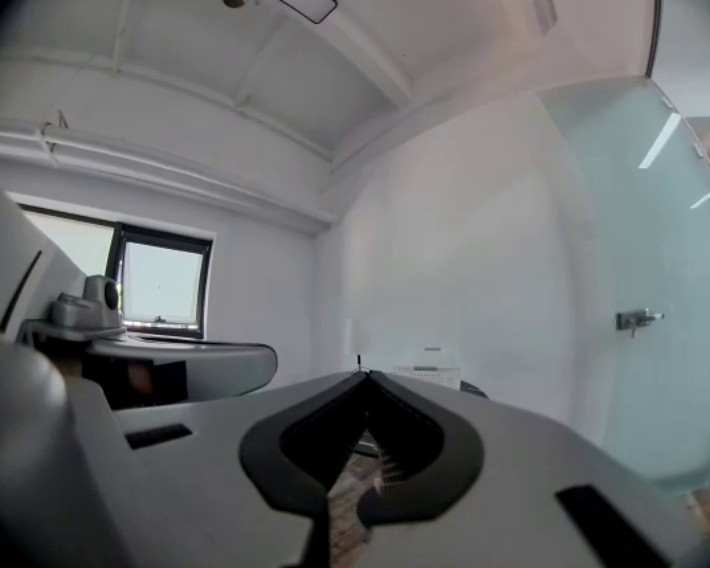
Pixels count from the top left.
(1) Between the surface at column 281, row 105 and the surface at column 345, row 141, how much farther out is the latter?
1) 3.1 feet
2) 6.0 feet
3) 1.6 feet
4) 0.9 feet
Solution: 3
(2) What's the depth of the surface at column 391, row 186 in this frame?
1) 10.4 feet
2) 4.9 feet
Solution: 2
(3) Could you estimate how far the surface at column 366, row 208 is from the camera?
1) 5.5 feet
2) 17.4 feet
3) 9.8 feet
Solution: 1
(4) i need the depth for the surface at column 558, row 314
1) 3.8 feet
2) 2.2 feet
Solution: 2
